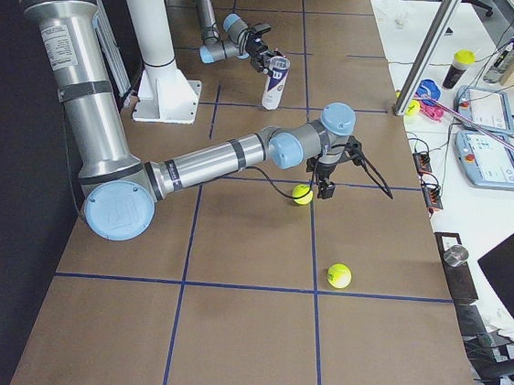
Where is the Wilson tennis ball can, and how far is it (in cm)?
(279, 65), 129.1 cm
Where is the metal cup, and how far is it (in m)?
(454, 256), 1.076 m
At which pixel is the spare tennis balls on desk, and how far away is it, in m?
(412, 109), 1.552 m
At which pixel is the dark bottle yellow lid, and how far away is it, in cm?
(463, 58), 156.0 cm
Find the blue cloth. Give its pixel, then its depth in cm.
(428, 90), 167.0 cm
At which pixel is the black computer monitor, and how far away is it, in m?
(513, 269), 0.886 m
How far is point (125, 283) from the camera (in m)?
1.02
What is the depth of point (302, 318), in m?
0.96
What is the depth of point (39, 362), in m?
0.90
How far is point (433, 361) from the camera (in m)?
0.90
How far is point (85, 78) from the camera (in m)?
0.57
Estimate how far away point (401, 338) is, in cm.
93.1
